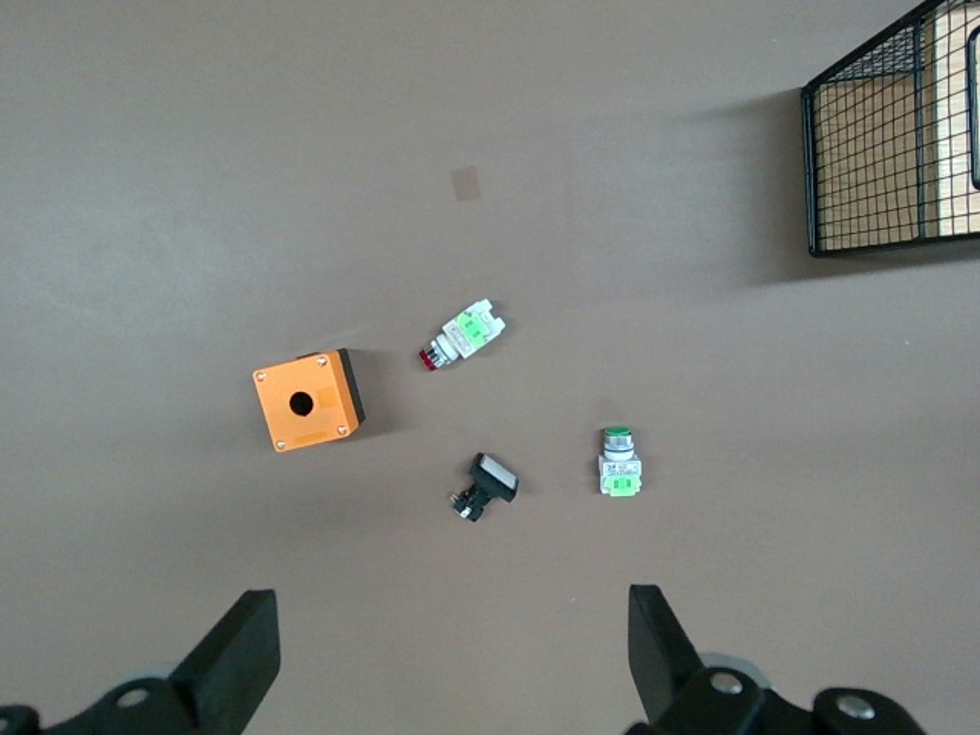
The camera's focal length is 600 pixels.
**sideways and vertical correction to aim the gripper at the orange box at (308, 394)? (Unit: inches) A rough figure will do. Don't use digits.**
left: six inches, up: zero inches

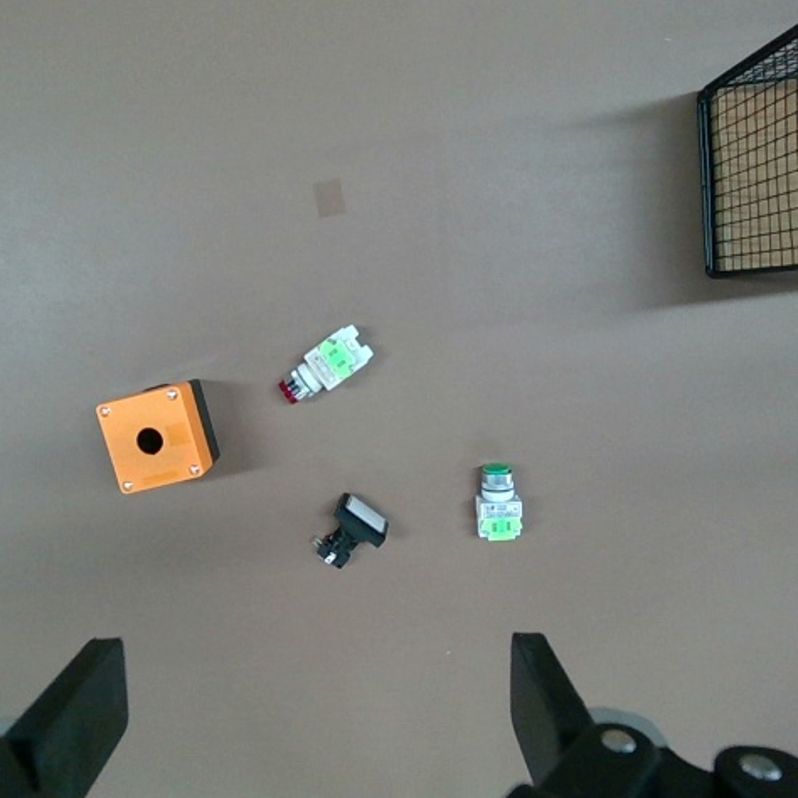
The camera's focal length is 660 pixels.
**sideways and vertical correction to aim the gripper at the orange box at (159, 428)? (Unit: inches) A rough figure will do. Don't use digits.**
left: six inches, up: zero inches

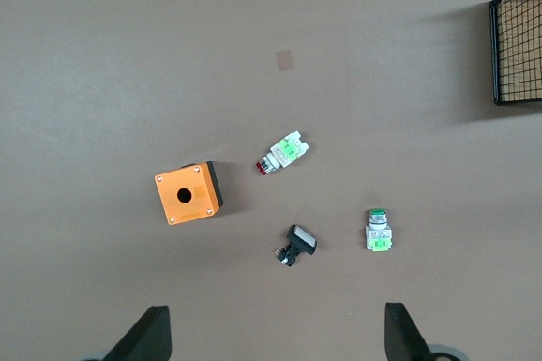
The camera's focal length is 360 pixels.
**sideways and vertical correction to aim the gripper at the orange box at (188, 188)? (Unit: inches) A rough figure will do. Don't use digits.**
left: six inches, up: zero inches

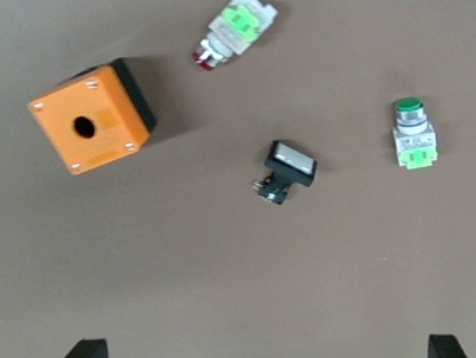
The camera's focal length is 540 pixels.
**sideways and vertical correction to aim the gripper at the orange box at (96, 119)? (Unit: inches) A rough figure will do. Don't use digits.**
left: seven inches, up: two inches

